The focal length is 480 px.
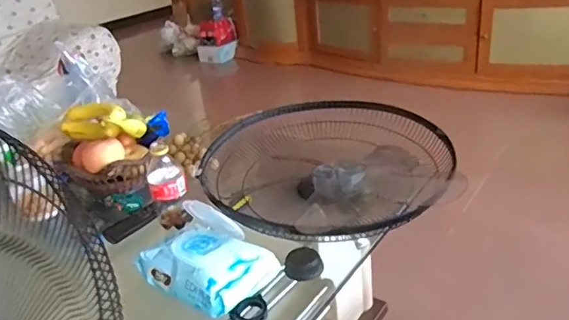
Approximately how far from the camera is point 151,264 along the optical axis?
0.701 m

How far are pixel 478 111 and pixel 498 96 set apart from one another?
4.89 inches

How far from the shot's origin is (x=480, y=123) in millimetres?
2607

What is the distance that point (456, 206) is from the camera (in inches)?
62.30

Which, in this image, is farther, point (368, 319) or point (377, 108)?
point (368, 319)

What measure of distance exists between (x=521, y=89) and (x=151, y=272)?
235.3cm

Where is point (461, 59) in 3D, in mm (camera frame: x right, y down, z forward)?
(954, -545, 2611)

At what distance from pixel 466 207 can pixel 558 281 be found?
1.282 feet

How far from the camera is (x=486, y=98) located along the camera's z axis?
2.584 m

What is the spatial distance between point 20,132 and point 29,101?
7.6 centimetres

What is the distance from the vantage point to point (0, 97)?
1133 mm

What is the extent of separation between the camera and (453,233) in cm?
149.6

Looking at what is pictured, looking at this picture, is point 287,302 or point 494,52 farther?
point 494,52

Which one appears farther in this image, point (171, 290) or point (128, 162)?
point (128, 162)

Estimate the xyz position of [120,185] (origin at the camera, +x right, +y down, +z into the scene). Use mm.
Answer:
(-331, 51, 982)

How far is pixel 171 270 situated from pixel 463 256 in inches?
40.18

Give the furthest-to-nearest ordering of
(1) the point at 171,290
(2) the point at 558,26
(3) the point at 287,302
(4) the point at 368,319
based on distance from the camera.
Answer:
(2) the point at 558,26, (4) the point at 368,319, (3) the point at 287,302, (1) the point at 171,290

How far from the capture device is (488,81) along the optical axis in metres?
2.562

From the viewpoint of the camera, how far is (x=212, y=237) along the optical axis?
705mm

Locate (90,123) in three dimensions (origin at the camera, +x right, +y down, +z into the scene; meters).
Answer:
(-0.409, -0.078, 1.023)

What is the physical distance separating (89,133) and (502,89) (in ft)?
7.221

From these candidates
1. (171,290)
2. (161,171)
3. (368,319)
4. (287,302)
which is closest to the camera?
(171,290)

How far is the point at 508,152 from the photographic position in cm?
253.5
